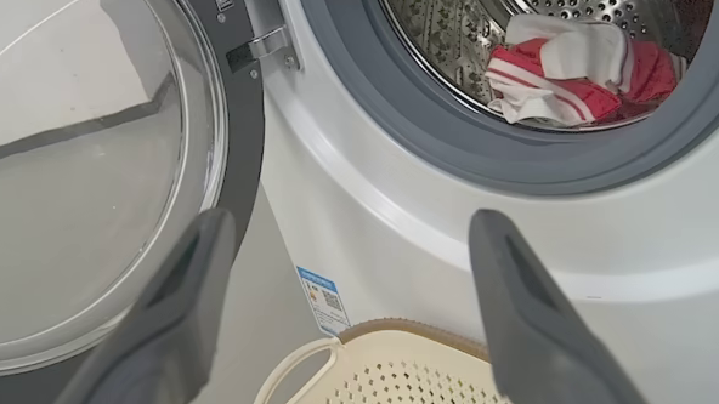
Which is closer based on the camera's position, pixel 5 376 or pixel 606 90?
pixel 5 376

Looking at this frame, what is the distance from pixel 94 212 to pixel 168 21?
5.82 inches

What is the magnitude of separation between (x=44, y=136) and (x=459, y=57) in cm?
33.8

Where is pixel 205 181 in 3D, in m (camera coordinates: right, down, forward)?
(-0.122, -0.017, 0.469)

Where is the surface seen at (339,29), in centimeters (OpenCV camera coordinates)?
(-1.5, -13.3, 44.2)

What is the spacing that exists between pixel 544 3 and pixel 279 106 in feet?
0.992

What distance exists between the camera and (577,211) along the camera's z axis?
398 mm

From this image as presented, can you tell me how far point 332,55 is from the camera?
454mm

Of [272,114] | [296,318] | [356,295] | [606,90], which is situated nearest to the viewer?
[606,90]

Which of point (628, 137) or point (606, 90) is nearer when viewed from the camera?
point (628, 137)

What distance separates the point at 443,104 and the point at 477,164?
0.211 feet

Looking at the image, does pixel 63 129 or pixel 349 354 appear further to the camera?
pixel 349 354

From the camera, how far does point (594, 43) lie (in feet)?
1.499

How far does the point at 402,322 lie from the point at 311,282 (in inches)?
5.73

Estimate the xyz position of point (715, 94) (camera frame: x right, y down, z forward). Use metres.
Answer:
(0.177, -0.054, 0.293)

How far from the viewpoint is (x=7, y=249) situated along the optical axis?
0.373 meters

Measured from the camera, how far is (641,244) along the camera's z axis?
1.237ft

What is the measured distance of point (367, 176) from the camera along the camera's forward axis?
0.513m

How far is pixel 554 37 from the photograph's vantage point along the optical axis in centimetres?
48.0

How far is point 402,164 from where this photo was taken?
0.479 metres

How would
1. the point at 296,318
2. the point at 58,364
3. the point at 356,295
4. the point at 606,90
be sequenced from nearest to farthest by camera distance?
1. the point at 58,364
2. the point at 606,90
3. the point at 356,295
4. the point at 296,318

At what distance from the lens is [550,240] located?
1.391 feet

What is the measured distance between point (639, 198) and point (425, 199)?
16.6 cm
